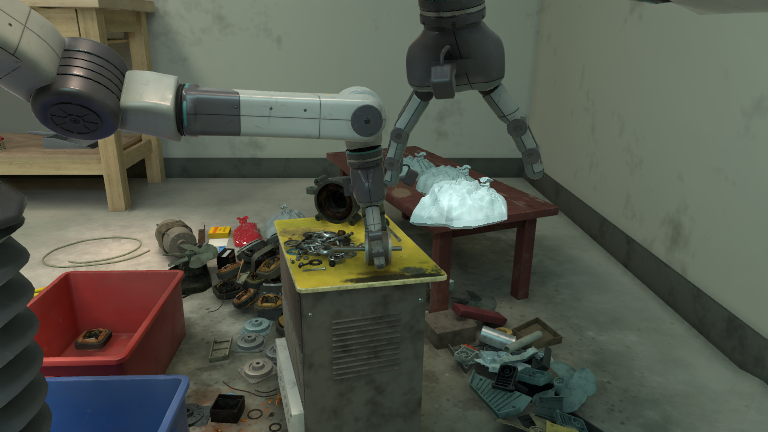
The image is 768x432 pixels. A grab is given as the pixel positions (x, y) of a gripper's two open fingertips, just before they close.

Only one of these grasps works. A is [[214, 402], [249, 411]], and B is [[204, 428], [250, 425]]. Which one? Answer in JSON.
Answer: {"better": "A", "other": "misses"}

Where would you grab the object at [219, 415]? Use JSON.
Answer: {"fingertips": [[207, 412], [251, 407]]}

